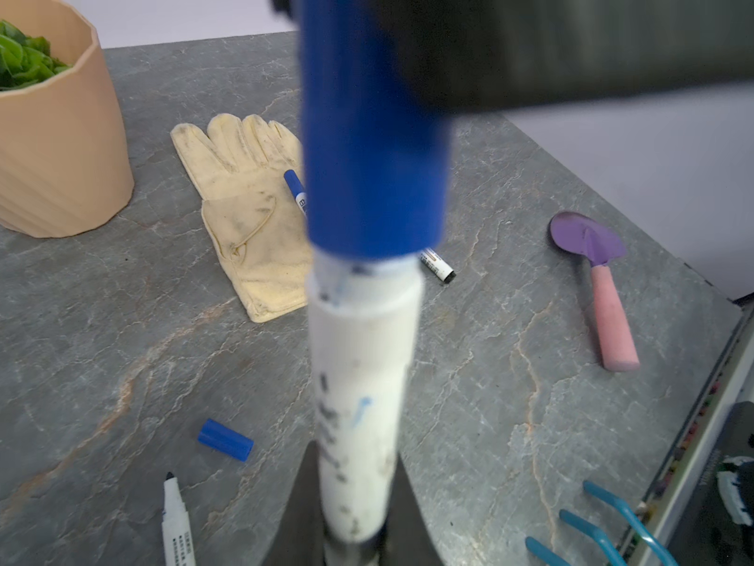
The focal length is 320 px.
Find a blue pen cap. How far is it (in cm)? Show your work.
Pixel: (217, 435)
Opposite edges: (201, 428), (249, 452)
Apparent span = sqrt((249 - 201)^2 + (452 - 428)^2) = 54 px
Real span ≈ 3.4 cm
Distance = focal length * real span / apparent span = 320 * 3.4 / 54 = 20.1 cm
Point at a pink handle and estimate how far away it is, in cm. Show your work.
Pixel: (618, 350)
Opposite edges: (595, 266), (623, 371)
Apparent span = sqrt((623 - 595)^2 + (371 - 266)^2) = 109 px
Real span ≈ 10.0 cm
Distance = focal length * real span / apparent span = 320 * 10.0 / 109 = 29.4 cm
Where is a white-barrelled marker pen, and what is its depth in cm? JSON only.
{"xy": [176, 520], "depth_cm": 18.0}
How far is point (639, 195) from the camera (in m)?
0.434
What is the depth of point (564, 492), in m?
0.237
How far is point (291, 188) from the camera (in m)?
0.329
